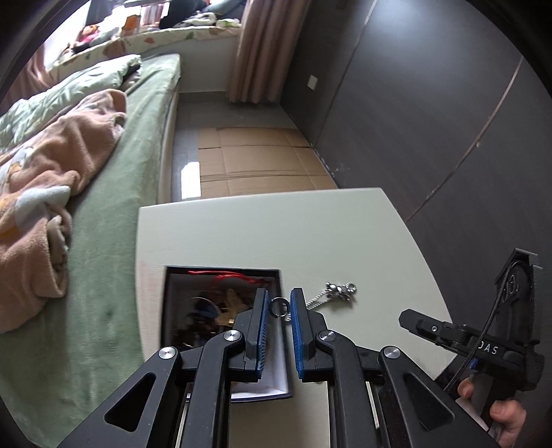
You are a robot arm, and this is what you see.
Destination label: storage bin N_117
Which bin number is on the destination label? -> Bin N_117
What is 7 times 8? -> Seven times eight is 56.
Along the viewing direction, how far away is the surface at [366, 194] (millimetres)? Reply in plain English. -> Close to 375 millimetres.
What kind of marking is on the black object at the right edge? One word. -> Letters
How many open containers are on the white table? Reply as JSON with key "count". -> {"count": 1}
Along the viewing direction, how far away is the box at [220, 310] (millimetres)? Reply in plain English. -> Roughly 185 millimetres from the viewpoint.
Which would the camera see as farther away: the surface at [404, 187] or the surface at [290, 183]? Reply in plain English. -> That's the surface at [290, 183].
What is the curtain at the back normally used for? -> It is normally used to block light and give privacy.
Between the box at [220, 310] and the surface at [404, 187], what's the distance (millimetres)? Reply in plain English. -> ~778 millimetres
